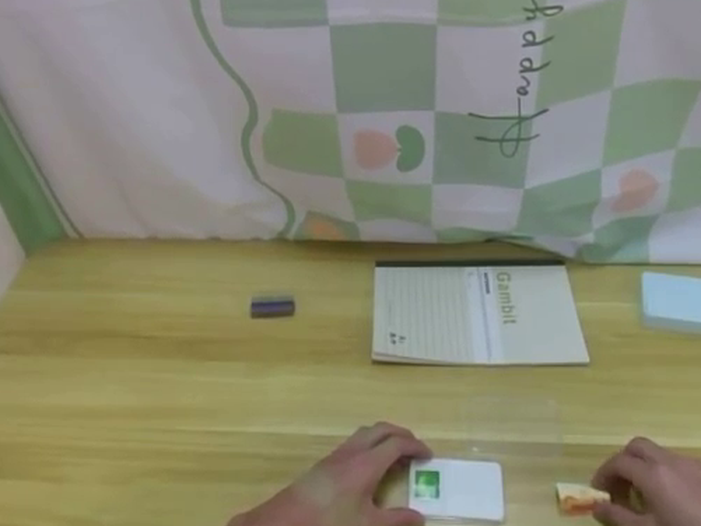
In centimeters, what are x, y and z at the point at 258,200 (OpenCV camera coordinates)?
(-10.1, -7.7, 72.8)

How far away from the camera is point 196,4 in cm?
51.4

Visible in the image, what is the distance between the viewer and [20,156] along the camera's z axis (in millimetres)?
717

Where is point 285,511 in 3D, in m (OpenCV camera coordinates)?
(-0.047, 0.199, 0.496)

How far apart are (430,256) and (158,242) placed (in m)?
0.33

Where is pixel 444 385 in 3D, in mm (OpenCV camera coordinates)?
(91, 130, 650)

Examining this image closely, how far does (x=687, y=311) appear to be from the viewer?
66.9 cm

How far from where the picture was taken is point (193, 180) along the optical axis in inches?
28.11

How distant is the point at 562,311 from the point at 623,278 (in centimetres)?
8.6

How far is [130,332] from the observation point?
71.7cm

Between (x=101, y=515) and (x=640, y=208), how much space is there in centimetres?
59.7

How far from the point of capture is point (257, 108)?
59.4 centimetres

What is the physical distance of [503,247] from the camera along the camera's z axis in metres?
0.77

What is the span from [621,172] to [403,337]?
0.28 meters

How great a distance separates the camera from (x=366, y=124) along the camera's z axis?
1.914ft

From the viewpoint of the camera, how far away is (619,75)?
1.858 ft

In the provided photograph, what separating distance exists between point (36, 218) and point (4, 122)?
0.488ft
